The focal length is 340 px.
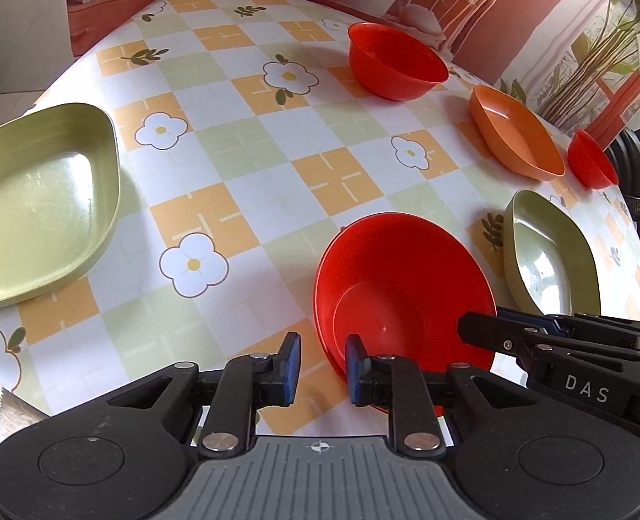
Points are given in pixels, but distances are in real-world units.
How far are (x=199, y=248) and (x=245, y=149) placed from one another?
0.300ft

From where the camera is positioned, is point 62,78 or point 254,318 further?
point 62,78

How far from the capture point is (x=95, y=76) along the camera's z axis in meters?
0.240

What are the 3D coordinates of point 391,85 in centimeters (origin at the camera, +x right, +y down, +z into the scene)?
(7.0, -17.2, 30.1)

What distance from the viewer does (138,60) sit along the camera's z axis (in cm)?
26.3

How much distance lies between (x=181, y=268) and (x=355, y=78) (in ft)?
0.882

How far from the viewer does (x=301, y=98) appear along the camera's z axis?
0.975 ft

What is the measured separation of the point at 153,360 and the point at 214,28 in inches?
13.99

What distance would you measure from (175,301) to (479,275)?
18.1 cm

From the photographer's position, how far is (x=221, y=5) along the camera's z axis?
13.67 inches

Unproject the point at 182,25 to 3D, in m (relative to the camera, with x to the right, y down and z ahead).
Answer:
(-0.160, -0.272, 0.305)

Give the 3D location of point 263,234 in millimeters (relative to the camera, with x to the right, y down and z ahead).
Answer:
(-37, -17, 225)

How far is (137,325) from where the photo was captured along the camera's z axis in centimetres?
17.4

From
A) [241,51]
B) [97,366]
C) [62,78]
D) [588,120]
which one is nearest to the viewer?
[97,366]

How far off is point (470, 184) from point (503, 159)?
0.239 feet

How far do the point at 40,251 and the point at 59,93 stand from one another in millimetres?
171

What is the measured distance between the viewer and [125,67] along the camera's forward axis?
0.834 ft

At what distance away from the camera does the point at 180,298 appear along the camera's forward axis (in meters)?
0.190

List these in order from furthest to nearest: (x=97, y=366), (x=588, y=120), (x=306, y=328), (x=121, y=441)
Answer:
(x=588, y=120), (x=306, y=328), (x=97, y=366), (x=121, y=441)

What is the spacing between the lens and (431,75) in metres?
0.333

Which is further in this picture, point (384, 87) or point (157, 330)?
point (384, 87)

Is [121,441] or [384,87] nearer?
[121,441]

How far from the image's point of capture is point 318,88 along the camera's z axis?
0.311m
